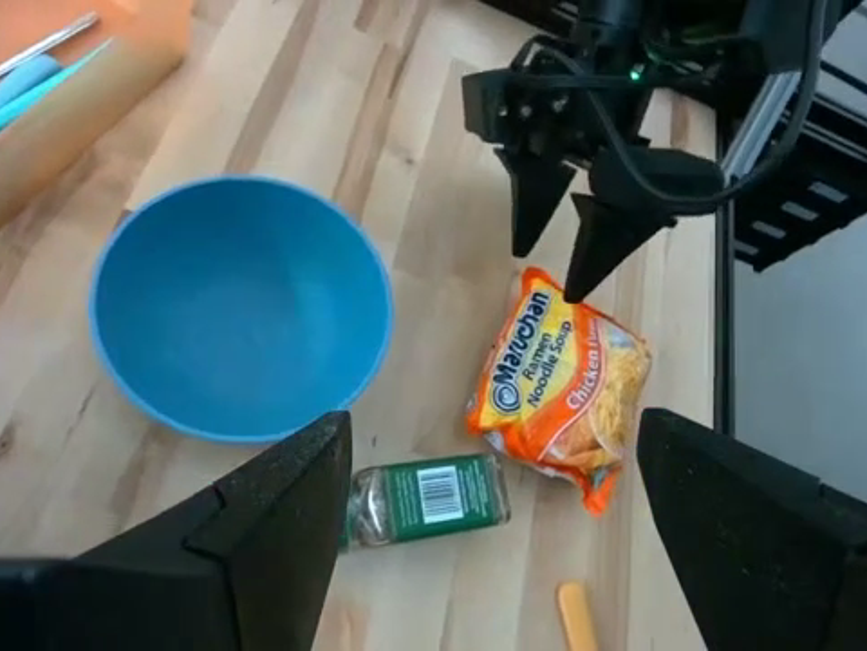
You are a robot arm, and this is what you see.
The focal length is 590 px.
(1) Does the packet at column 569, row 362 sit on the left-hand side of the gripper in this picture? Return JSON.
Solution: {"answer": false}
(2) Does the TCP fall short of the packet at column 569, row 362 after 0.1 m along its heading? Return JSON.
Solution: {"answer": true}
